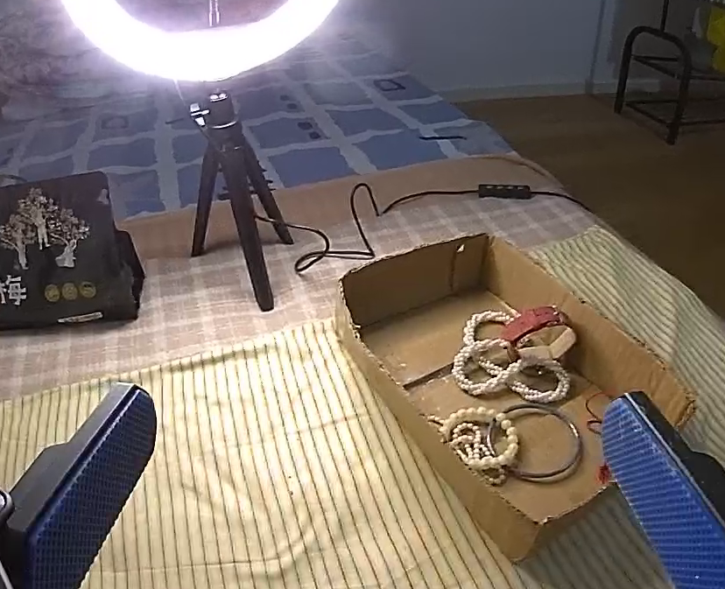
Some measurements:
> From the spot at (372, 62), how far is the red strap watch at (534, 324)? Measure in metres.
1.059 m
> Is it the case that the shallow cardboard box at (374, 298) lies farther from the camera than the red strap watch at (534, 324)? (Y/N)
Y
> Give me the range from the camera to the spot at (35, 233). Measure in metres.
0.429 m
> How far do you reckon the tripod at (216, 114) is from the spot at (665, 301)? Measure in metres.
0.476 m
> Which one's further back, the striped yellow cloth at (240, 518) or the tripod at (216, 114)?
The tripod
